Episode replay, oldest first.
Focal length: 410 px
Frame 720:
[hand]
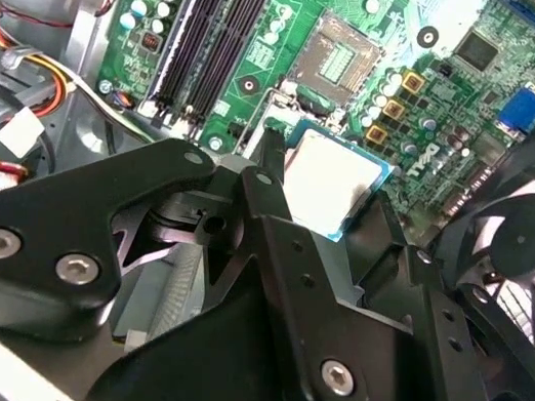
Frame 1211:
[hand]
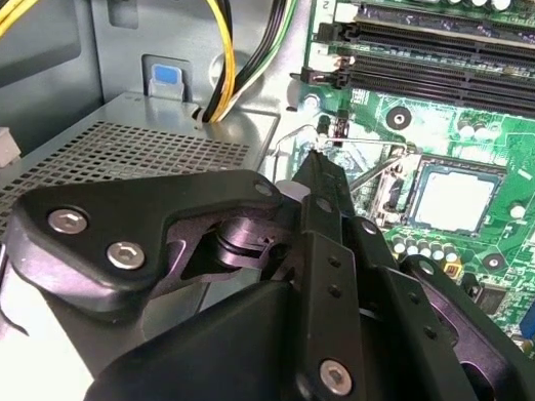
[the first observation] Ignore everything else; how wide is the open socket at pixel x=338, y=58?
I'd estimate 4.1 cm.

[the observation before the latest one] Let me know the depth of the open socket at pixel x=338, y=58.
23.1 cm, roughly.

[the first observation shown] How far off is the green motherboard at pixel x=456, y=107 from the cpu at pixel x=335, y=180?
It's about 14.2 cm.

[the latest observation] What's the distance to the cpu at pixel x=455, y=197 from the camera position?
Approximately 21.0 cm.

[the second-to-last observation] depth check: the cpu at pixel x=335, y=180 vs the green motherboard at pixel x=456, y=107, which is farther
The green motherboard is the farther one.

